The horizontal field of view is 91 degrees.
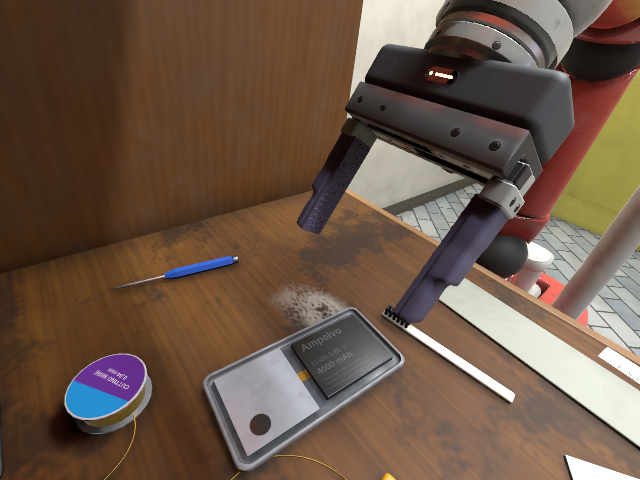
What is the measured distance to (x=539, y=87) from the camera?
0.133 metres

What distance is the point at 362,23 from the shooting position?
117.5 centimetres

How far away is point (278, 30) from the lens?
36.8 centimetres

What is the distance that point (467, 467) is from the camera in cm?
21.1

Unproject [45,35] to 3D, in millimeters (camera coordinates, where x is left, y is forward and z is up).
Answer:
(221, 253, 165)

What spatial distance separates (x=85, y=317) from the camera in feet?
0.918

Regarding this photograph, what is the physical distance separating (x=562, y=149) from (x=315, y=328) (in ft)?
1.481

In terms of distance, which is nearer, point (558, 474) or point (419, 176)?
point (558, 474)

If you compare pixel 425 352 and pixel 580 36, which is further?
pixel 580 36

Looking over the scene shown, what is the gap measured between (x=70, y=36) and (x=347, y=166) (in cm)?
25.9

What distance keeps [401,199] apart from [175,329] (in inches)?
73.85

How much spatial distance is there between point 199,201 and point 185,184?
31mm

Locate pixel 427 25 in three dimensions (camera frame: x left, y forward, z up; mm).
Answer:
(-477, 1393, 952)

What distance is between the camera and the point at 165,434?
21.0cm

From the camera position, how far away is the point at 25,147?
278 mm

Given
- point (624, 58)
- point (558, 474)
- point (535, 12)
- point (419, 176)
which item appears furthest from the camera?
point (419, 176)

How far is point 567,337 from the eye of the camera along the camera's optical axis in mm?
317

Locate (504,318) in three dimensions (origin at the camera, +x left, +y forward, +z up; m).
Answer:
(-0.191, 0.325, -0.081)

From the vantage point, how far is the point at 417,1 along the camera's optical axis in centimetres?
129.0

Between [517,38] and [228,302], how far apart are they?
0.291 m

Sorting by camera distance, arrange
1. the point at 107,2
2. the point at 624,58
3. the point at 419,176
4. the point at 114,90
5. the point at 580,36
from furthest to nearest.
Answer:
the point at 419,176 > the point at 624,58 > the point at 580,36 > the point at 114,90 > the point at 107,2

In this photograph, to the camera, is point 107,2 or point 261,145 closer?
point 107,2

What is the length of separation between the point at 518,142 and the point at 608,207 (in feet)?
8.395
